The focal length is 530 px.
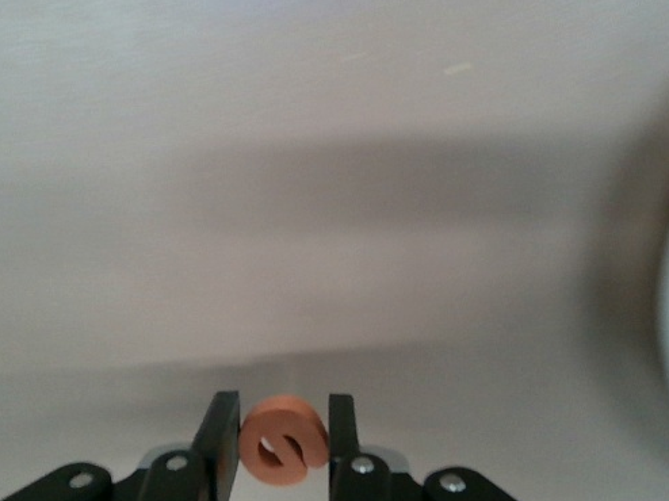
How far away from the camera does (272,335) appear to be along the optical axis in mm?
190

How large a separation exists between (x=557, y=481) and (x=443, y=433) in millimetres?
53

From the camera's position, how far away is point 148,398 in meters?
0.194

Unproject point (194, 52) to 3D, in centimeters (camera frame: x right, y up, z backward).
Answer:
(-4.4, 6.2, -16.1)

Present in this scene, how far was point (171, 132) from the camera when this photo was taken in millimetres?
168

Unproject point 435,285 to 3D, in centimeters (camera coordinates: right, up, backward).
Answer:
(3.6, -1.2, -18.8)

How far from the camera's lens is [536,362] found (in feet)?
0.653

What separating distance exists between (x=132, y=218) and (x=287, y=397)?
79 millimetres

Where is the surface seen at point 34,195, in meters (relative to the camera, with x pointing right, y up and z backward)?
(-0.100, 0.018, -0.171)

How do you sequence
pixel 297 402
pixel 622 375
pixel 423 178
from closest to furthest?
pixel 297 402 → pixel 423 178 → pixel 622 375

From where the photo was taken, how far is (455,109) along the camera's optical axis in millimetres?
171

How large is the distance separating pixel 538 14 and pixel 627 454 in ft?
0.563

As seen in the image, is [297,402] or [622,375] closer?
[297,402]

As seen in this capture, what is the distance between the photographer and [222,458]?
13.5cm

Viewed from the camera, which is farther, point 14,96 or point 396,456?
point 396,456

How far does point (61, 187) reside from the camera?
0.560 ft

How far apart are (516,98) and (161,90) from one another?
0.115 meters

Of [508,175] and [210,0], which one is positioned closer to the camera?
[210,0]

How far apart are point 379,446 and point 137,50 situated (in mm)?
166

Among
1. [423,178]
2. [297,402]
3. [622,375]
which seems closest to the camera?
[297,402]

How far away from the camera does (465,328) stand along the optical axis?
0.636 ft

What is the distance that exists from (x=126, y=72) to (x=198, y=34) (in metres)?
0.026

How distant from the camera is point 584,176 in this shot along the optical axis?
18.0 centimetres
